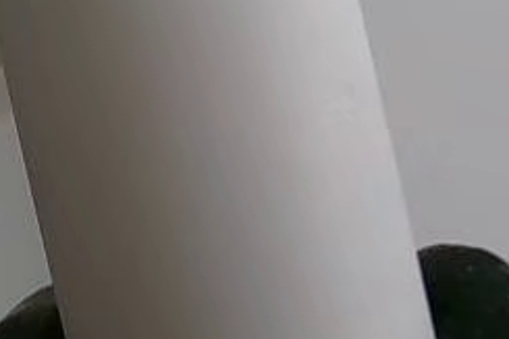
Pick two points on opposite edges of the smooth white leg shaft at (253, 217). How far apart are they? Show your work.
Real span ~ 3.0 cm
Opposite edges: (52, 264), (398, 185)
Span in the image = sqrt((398 - 52)**2 + (264 - 185)**2) = 355 px
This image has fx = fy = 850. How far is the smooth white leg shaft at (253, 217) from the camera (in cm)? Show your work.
Depth = focal length * real span / span in the image = 850 * 3.0 / 355 = 7.2 cm
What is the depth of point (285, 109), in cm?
6.6
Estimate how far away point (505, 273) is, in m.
0.074
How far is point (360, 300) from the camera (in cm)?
6.6
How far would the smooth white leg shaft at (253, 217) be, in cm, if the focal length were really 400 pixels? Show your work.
Depth = focal length * real span / span in the image = 400 * 3.0 / 355 = 3.4 cm
